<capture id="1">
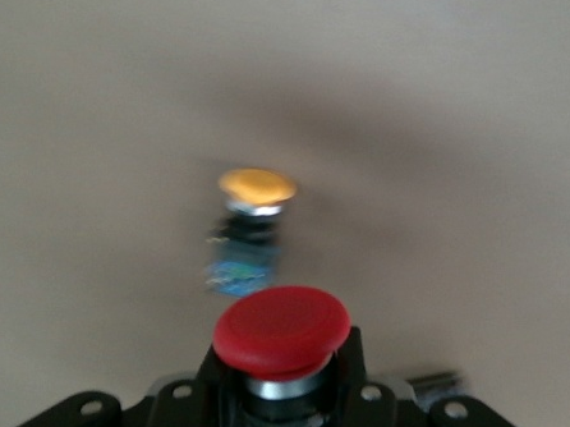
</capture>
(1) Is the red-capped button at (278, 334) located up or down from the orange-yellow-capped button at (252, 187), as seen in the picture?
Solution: Down
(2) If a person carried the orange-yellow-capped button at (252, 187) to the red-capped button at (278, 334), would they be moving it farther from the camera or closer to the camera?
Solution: Closer
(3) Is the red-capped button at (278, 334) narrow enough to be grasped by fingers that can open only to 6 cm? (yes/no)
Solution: Yes
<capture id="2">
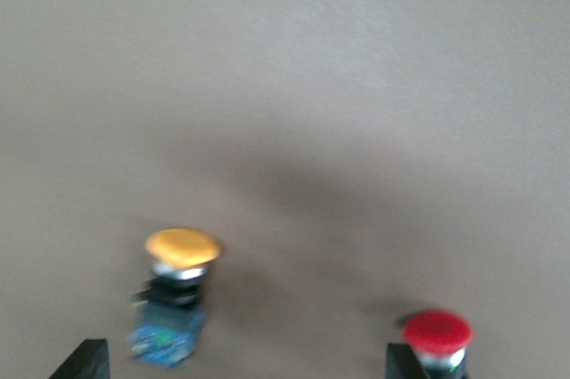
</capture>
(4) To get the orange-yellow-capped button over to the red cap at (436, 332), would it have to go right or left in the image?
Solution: Right
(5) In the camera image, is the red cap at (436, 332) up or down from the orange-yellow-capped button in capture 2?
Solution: Down
